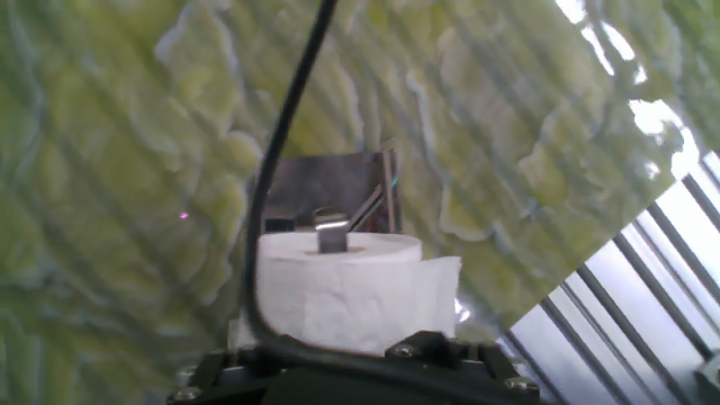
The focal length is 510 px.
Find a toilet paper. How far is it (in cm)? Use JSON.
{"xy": [351, 299], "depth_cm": 25.4}
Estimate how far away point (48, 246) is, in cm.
34.3
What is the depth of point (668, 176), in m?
0.417
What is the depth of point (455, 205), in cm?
38.8
